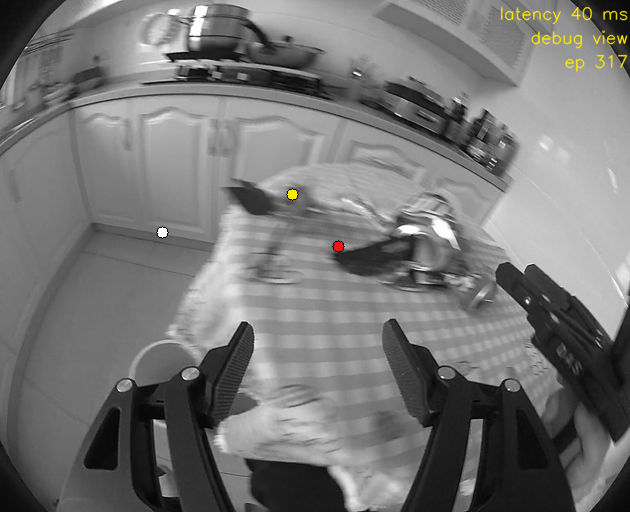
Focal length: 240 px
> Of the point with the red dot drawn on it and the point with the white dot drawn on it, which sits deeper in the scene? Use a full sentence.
Between the point with the red dot drawn on it and the point with the white dot drawn on it, the object deeper in the scene is the point with the white dot drawn on it.
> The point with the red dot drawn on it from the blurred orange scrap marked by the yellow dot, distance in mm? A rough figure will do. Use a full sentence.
From the point with the red dot drawn on it to the blurred orange scrap marked by the yellow dot it is 83 mm.
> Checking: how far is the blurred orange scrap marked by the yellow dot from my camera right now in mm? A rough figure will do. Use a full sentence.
The blurred orange scrap marked by the yellow dot lies at roughly 278 mm from the camera.
